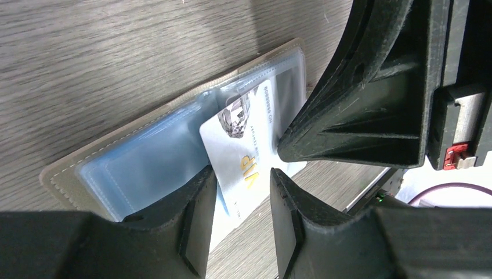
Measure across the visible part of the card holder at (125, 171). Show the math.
Actual size ≈ 3.9 cm
Opposite edges: (167, 103), (201, 168)
Size in pixels = √((201 − 167)² + (168 − 103)²) = 73 px
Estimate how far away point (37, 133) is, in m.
0.095
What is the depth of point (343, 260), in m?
0.046
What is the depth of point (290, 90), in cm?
16.1
